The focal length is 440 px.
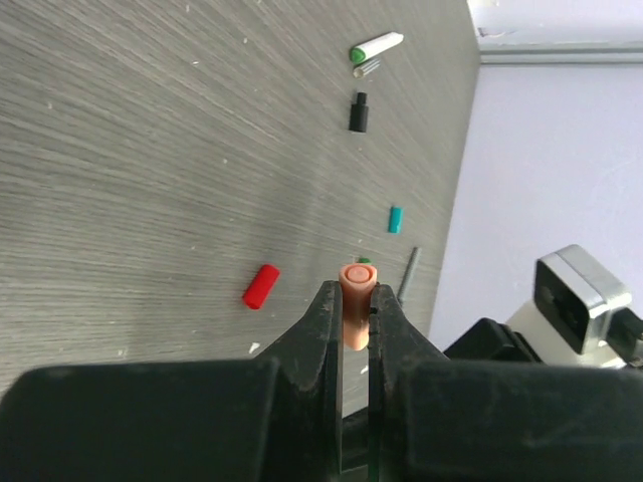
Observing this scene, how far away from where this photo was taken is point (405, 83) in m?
0.477

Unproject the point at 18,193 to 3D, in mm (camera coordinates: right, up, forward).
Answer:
(-110, 17, 167)

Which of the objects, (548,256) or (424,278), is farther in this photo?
(424,278)

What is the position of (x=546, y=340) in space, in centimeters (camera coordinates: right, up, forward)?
(12.2, -5.4, 22.4)

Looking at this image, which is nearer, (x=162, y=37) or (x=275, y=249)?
(x=162, y=37)

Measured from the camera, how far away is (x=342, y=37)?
0.346 m

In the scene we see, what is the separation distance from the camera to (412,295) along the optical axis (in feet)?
2.046

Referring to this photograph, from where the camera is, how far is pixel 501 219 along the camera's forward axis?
0.749 metres

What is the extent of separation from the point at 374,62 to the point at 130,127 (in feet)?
0.826

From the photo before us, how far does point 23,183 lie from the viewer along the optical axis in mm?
168

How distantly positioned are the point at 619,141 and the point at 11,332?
829 millimetres

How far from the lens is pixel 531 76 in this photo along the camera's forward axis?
766 millimetres

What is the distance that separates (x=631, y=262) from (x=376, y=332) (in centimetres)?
73.3

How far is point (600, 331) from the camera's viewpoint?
0.643 ft

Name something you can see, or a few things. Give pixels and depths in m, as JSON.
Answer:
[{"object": "black cap", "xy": [359, 111], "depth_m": 0.374}, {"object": "dark grey pen", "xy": [409, 272], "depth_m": 0.579}, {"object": "red cap", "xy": [260, 286], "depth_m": 0.292}, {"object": "salmon pink pen cap", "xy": [357, 291], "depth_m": 0.130}, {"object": "teal cap", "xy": [396, 220], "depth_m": 0.497}, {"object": "green cap", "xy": [358, 55], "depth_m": 0.362}]

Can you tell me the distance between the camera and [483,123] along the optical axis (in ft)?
2.593

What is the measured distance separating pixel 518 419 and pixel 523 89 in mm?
873

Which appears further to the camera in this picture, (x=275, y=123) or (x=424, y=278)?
(x=424, y=278)
